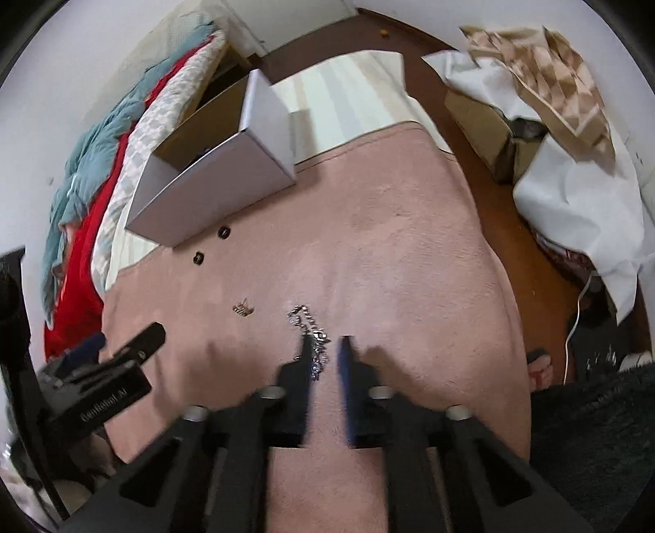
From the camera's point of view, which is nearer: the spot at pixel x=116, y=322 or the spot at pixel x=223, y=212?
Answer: the spot at pixel x=223, y=212
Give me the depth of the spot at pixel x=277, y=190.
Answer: about 20.9 cm
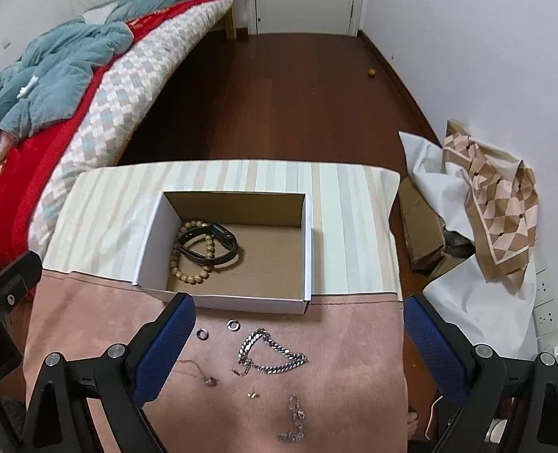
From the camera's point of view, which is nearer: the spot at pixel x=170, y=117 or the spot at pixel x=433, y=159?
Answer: the spot at pixel x=433, y=159
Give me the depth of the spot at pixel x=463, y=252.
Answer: about 58.2 cm
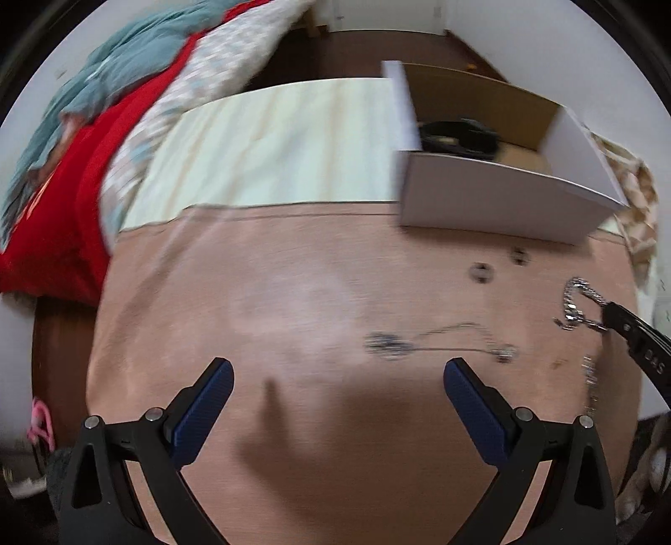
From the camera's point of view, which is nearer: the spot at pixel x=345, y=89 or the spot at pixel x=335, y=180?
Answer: the spot at pixel x=335, y=180
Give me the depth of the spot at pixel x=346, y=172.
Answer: about 19.3 cm
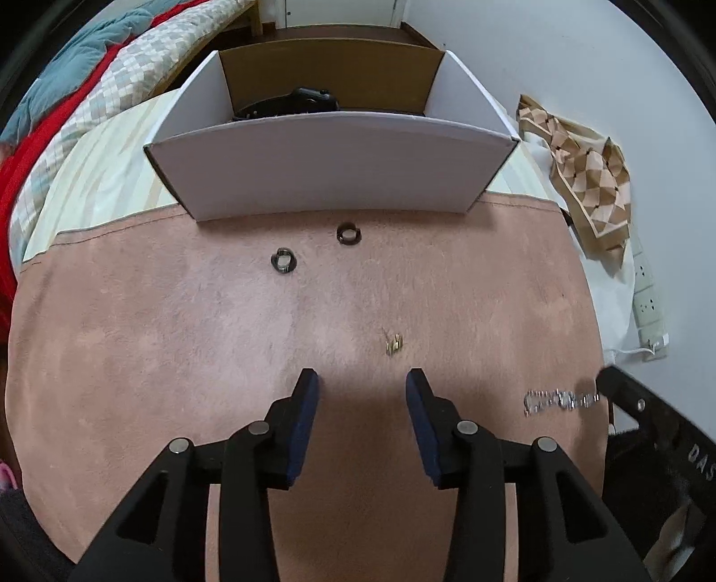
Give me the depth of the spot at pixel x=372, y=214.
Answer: about 16.1 cm
